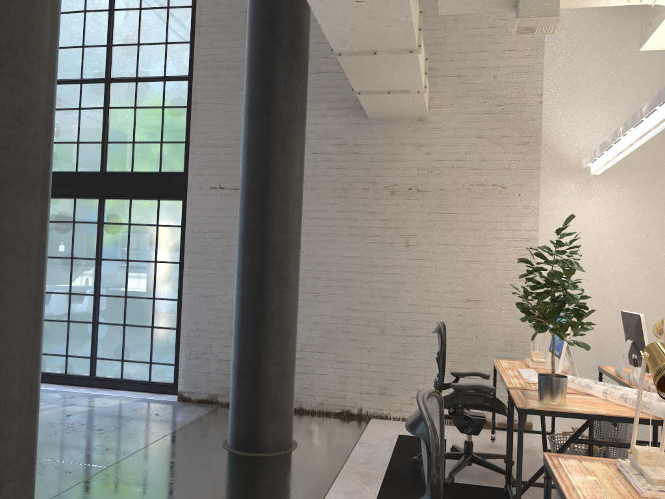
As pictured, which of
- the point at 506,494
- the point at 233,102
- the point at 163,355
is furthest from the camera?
the point at 163,355

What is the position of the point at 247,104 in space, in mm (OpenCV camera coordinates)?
(-692, -1249, 4669)

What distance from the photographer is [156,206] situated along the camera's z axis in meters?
6.65

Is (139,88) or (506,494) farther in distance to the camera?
(139,88)

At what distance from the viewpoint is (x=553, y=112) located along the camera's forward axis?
5.48 metres

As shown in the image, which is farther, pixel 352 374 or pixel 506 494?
pixel 352 374

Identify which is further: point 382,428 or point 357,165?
point 357,165

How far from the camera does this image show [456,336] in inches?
220

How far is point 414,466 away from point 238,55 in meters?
4.46

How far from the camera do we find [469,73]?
565 cm

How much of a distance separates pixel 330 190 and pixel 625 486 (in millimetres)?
4299

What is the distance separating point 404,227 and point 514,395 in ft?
8.50

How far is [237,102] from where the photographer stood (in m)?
6.14

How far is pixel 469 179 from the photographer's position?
562 centimetres

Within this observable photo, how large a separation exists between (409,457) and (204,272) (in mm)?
2919

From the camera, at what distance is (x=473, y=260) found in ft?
18.3

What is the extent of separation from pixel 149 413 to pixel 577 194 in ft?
15.1

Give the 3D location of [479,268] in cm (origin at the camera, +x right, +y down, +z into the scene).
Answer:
(142, 9, 557)

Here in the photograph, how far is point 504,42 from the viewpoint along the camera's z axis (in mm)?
5593

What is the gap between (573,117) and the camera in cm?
544

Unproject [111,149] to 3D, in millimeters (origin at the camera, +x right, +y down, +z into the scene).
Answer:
(-2608, -1288, 6790)

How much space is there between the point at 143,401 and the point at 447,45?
4790mm

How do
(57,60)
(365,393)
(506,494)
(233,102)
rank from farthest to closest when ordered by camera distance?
(233,102) → (365,393) → (506,494) → (57,60)
